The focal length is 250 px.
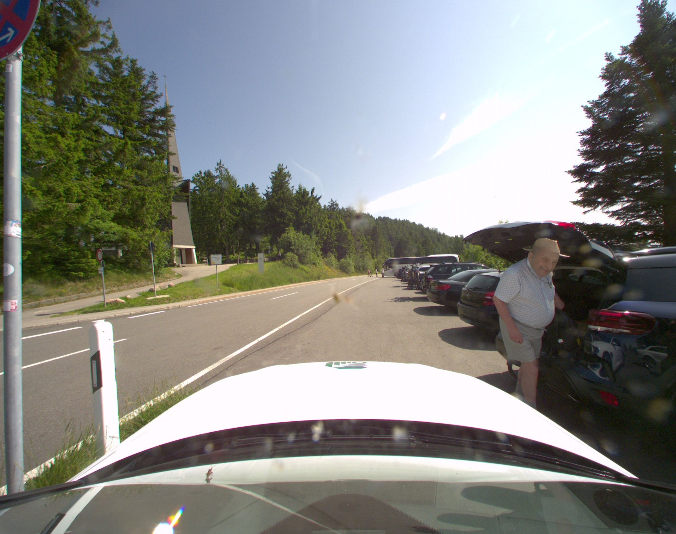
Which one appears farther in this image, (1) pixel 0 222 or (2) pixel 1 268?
(2) pixel 1 268

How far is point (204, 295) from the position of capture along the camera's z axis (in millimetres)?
17617

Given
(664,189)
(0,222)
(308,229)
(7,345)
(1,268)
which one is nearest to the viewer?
(7,345)

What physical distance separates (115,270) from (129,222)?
146 inches

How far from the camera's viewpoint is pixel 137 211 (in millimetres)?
19788

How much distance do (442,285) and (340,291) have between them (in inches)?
381

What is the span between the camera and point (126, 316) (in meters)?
10.2

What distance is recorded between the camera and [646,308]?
6.58 feet

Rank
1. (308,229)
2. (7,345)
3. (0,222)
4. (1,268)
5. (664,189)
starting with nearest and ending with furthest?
(7,345) → (664,189) → (0,222) → (1,268) → (308,229)

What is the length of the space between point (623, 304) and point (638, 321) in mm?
161

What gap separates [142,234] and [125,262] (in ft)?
12.7

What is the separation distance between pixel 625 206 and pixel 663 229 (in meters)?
1.40

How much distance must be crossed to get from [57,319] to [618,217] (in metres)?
24.0

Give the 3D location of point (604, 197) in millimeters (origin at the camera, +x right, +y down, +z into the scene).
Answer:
(10477, -2692, 10142)

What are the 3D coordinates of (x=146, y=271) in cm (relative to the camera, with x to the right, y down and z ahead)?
(-1690, 53, 2181)

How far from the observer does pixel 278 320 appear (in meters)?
7.66

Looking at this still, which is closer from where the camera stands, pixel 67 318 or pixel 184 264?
pixel 67 318

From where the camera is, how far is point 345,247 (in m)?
71.4

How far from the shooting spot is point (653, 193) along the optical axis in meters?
8.20

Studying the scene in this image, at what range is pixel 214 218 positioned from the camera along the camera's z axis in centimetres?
5383

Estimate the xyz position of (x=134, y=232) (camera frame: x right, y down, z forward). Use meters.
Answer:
(-15.98, -2.51, 19.42)

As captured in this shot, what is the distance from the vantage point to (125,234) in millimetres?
17774

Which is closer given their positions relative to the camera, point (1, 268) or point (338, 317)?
point (338, 317)
